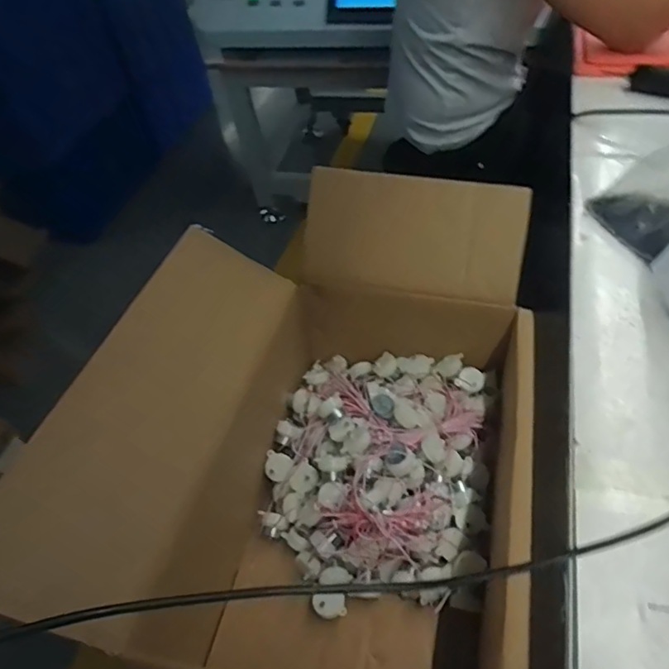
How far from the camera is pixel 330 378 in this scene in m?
0.720

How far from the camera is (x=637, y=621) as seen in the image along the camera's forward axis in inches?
12.61

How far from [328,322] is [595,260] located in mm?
338

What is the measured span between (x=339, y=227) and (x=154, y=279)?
21.7cm

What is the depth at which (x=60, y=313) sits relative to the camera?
1.480 metres

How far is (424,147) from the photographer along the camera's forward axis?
3.677 feet

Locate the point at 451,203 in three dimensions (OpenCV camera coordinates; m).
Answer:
(0.139, -0.151, 0.648)

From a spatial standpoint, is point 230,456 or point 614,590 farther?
point 230,456

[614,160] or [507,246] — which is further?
[614,160]

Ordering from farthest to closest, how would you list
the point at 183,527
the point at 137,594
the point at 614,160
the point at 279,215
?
the point at 279,215 > the point at 614,160 > the point at 183,527 > the point at 137,594

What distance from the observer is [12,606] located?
408 mm

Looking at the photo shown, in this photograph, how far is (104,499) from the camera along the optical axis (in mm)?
452

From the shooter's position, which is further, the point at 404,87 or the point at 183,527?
the point at 404,87

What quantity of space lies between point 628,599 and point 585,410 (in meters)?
0.151

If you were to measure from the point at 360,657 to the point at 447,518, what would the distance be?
0.162 m

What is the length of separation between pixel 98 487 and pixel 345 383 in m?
0.322

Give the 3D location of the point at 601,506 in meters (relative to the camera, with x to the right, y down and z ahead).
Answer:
(0.190, 0.123, 0.370)

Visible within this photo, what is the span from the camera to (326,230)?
0.667 metres

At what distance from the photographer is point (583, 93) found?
2.529 ft

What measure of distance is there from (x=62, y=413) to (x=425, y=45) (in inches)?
32.48

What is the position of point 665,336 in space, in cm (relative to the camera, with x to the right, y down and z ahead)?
(29.7, 0.3, 47.2)

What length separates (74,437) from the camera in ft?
1.534

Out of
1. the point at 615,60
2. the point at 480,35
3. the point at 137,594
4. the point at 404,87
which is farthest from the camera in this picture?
the point at 404,87
